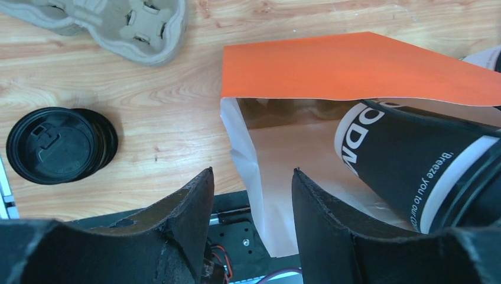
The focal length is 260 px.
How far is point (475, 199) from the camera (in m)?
0.122
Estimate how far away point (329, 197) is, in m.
0.100
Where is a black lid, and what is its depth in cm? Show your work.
Location: (51, 140)
Edge pixels: (47, 107), (56, 183)
Size in the image = sqrt((56 - 47)^2 + (183 - 107)^2) = 77 px
True size ≈ 9.2 cm
Depth = focal length * true size / size in the image = 260 * 9.2 / 77 = 31.1 cm
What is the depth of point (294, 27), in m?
0.393
